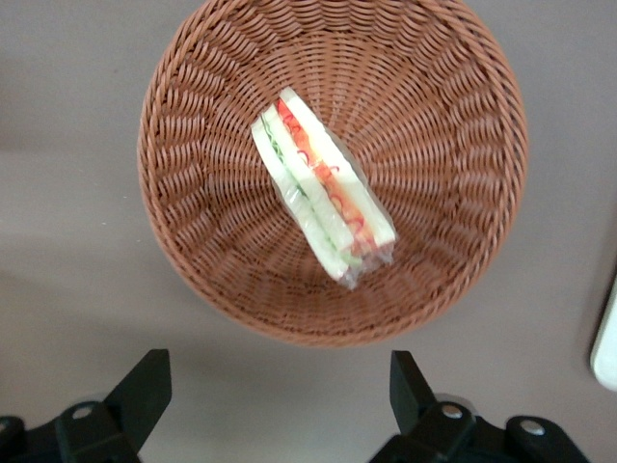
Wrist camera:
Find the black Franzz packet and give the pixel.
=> I can't tell, because I don't see any black Franzz packet.
